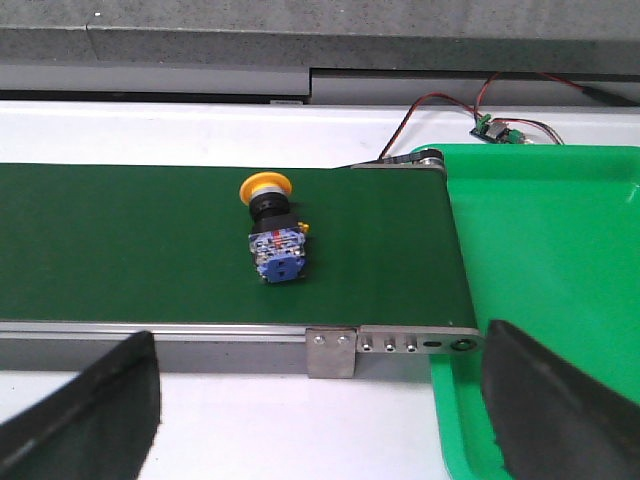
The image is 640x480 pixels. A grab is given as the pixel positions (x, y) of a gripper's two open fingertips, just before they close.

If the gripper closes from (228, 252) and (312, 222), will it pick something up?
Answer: Yes

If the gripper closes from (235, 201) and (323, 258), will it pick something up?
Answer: Yes

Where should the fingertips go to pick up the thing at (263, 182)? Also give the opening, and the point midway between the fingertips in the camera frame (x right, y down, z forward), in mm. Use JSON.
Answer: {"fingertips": [[235, 242], [313, 229]], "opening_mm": 56, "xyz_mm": [-29, 5, 348]}

